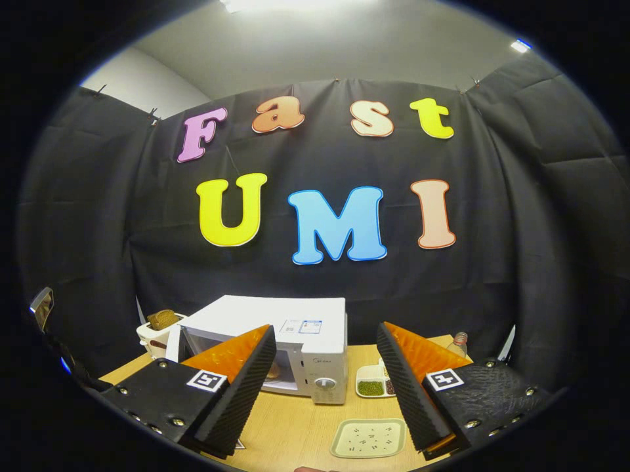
Which is closer to the camera if you compare the surface at (325, 387) and the surface at (469, 173)?
Answer:
surface at (325, 387)
Is the surface at (183, 320) more in the foreground than the surface at (163, 194)? Answer yes or no.
Answer:
Yes
What's the range from the camera to the surface at (331, 393) (mm)? Leave out the unit.
Answer:
335
The surface at (428, 253) is how far from the camera (mm)? Leave out the unit.
Answer:
679
Depth to the surface at (447, 308), please. Report lengths in mm. Leave out the unit.
Answer:
660
How far off is the surface at (325, 387) from the surface at (163, 194) (mm)? Leave out the unit.
Answer:
1024
